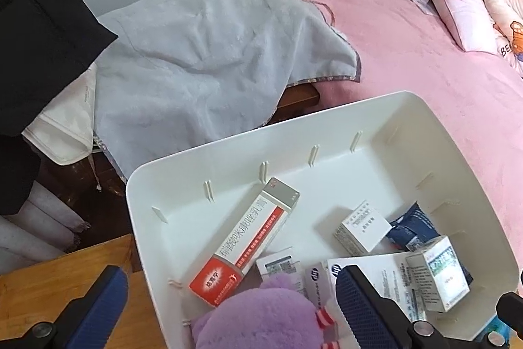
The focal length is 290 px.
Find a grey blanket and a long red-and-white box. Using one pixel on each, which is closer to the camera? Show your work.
Grey blanket: at (205, 64), depth ~ 47.0 cm
Long red-and-white box: at (247, 238), depth ~ 24.4 cm
Depths: 24.4 < 47.0
Answer: long red-and-white box
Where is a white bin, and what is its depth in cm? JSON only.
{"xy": [322, 186], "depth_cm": 29.6}
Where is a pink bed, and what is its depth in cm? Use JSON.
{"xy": [464, 111], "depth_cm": 48.1}
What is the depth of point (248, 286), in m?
0.241
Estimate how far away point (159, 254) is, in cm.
22.5
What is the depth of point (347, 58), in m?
0.486
